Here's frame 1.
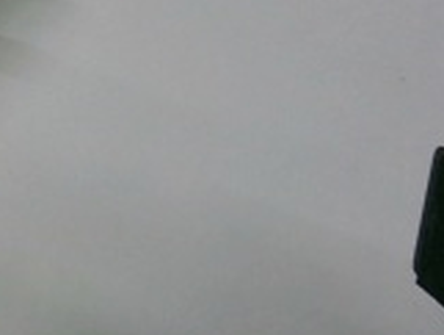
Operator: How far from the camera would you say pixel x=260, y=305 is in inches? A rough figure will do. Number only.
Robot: 6
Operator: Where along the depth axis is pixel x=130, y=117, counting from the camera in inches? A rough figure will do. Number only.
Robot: 7
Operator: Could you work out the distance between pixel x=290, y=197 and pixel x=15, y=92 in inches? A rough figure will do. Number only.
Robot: 4
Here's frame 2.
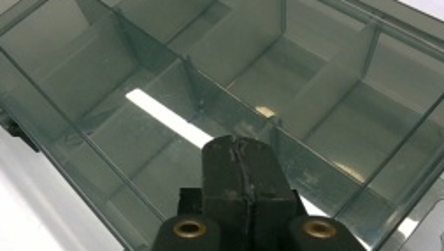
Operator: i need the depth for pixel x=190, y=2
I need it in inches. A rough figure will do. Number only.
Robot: 8
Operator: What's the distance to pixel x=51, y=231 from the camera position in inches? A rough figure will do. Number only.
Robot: 7
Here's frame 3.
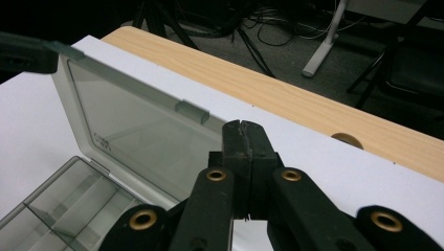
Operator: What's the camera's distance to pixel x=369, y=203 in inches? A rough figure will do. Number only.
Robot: 10
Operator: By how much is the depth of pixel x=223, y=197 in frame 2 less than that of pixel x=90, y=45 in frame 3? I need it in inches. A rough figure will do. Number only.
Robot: 15
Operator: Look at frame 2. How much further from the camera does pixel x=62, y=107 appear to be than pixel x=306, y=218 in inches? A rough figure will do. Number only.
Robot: 4
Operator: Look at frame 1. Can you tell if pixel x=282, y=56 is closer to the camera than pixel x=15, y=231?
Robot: No
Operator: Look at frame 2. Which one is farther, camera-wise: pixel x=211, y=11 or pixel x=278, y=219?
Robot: pixel x=211, y=11
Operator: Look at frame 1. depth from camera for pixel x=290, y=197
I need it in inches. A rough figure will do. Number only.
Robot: 7
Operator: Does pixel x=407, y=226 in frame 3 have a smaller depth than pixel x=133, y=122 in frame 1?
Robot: Yes
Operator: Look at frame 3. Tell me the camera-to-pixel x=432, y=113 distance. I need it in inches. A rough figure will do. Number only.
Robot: 46
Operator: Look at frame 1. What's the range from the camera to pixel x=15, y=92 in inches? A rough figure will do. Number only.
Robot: 7
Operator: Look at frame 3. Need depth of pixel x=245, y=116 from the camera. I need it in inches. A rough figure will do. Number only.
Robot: 14
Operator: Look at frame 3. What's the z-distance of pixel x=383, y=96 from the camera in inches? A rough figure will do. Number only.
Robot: 49
